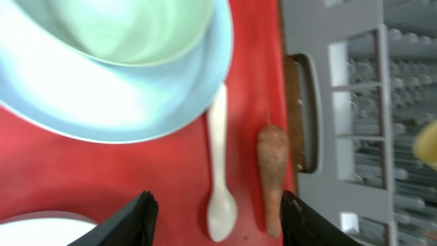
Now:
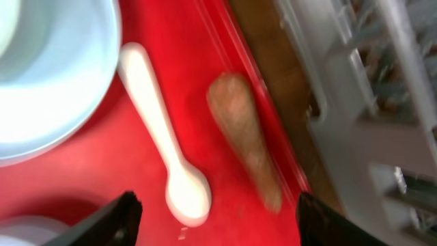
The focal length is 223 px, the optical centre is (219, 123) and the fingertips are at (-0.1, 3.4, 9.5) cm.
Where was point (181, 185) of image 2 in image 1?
[220, 206]
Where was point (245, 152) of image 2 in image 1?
[273, 188]
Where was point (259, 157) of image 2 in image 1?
[279, 194]
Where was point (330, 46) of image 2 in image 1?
[341, 131]
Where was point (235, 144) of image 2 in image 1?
[268, 181]
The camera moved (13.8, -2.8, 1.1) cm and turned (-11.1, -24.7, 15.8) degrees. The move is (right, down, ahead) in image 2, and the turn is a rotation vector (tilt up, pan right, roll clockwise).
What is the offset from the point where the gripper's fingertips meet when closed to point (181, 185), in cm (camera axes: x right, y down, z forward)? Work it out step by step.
In image 1: (220, 206)
Lens distortion: small
With the camera's turn undone = (220, 206) rotated by (11.1, 24.7, -15.8) degrees = (338, 149)
Disparity in x = 338 - 181 = 157 px
Pixels from centre = 338 - 219 = 119 px
Depth = (focal length × move right - pixels from centre × move ahead) / disparity = (223 × 13.8 - 119 × 1.1) / 157 = (3077.4 - 130.9) / 157 = 2946.5 / 157 = 18.8 cm
Right of the camera = (x - centre x) × depth / focal length = (181 - 219) × 18.8 / 223 = -3.2 cm
Down from the camera = (y - centre y) × depth / focal length = (185 - 123) × 18.8 / 223 = 5.2 cm
Offset = (right, down, depth) - fingertips = (-3.2, 5.2, 18.8) - (-0.1, 3.4, 9.5) = (-3.1, 1.8, 9.3) cm
Between the fingers? no
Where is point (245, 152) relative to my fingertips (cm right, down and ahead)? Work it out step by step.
In image 1: (273, 188)
Lens distortion: small
With the camera's turn undone = (273, 188) rotated by (11.1, 24.7, -15.8) degrees = (404, 117)
Disparity in x = 404 - 245 = 159 px
Pixels from centre = 404 - 219 = 185 px
Depth = (focal length × move right - pixels from centre × move ahead) / disparity = (223 × 13.8 - 185 × 1.1) / 159 = (3077.4 - 203.5) / 159 = 2873.9 / 159 = 18.1 cm
Right of the camera = (x - centre x) × depth / focal length = (245 - 219) × 18.1 / 223 = 2.1 cm
Down from the camera = (y - centre y) × depth / focal length = (152 - 123) × 18.1 / 223 = 2.4 cm
Offset = (right, down, depth) - fingertips = (2.1, 2.4, 18.1) - (-0.1, 3.4, 9.5) = (2.2, -1.0, 8.6) cm
Between the fingers? no
